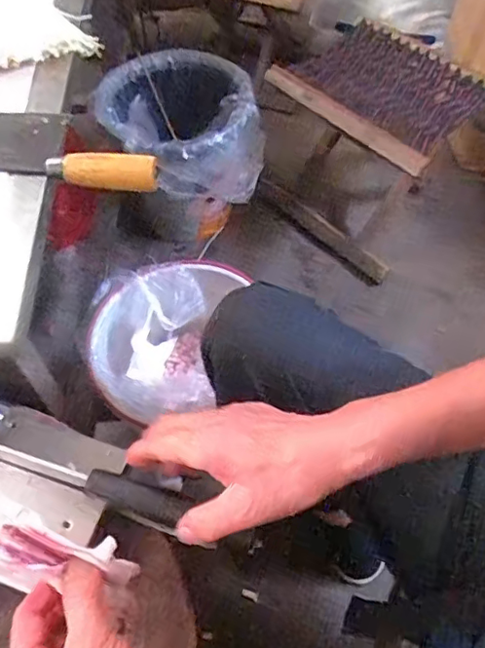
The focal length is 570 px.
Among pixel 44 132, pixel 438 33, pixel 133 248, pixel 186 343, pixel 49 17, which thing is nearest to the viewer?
pixel 44 132

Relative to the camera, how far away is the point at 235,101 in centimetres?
95.4

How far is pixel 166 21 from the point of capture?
1.34 meters

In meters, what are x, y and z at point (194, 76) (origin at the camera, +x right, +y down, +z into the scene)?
(-0.084, -0.428, 0.968)

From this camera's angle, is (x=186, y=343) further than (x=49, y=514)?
Yes

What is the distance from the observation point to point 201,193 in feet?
3.13

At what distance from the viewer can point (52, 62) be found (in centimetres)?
58.9

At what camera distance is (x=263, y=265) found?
45.44 inches

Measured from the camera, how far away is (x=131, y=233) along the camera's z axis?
1093mm

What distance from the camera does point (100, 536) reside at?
46.7 centimetres

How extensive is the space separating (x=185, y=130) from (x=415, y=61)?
16.29 inches

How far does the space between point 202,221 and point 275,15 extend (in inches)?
19.36

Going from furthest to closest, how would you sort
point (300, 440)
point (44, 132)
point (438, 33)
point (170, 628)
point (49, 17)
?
point (438, 33) → point (49, 17) → point (44, 132) → point (170, 628) → point (300, 440)

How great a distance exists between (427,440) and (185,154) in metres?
0.66

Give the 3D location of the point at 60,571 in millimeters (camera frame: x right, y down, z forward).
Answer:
(-112, 152, 345)

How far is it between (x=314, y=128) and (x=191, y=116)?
0.26 meters

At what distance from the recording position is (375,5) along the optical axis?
1.32 metres

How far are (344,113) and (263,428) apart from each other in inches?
26.87

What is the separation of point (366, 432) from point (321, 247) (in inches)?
30.97

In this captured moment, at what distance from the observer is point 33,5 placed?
0.62m

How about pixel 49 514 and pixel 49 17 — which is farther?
pixel 49 17

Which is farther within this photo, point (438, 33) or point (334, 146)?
point (438, 33)

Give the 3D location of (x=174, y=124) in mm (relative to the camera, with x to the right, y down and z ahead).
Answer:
(-125, -367, 1029)
